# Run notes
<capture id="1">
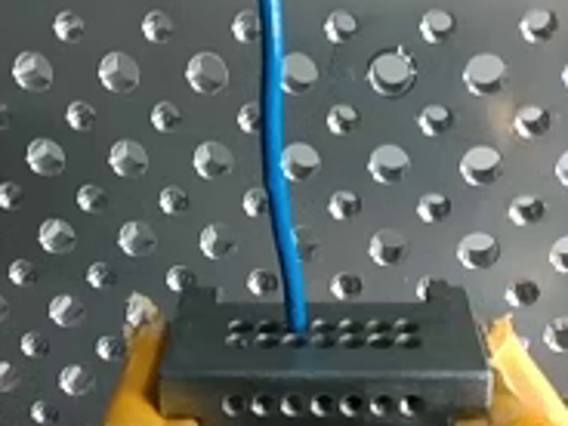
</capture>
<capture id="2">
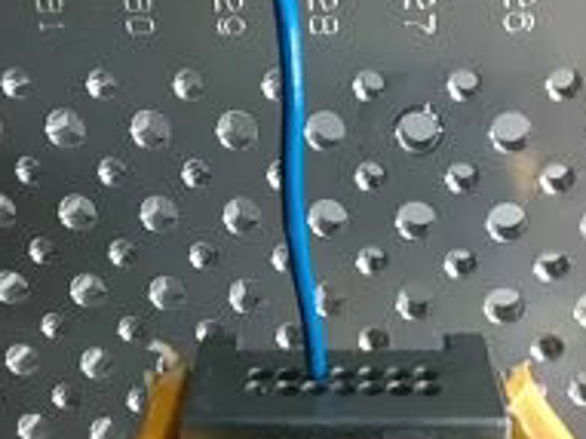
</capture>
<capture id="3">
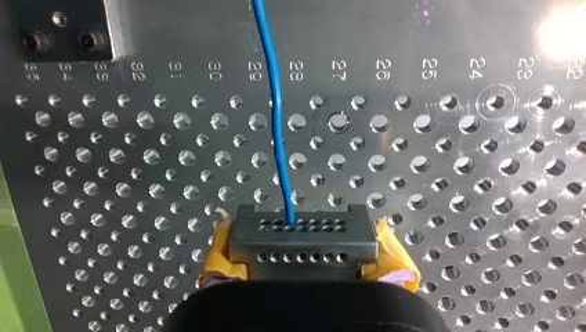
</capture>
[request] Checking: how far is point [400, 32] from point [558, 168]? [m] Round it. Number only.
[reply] 0.10
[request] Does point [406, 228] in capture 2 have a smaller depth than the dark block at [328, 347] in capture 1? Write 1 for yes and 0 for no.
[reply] 0
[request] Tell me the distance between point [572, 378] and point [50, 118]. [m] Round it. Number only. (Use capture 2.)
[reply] 0.13
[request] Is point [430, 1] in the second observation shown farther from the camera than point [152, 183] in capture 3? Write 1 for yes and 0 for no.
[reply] 0
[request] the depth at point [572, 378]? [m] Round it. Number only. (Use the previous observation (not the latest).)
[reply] 0.21
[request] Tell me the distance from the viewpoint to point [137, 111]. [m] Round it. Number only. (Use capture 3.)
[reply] 0.22
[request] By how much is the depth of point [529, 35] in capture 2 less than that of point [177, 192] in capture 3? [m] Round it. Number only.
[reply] 0.04
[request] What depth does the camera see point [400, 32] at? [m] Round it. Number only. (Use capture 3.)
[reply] 0.18
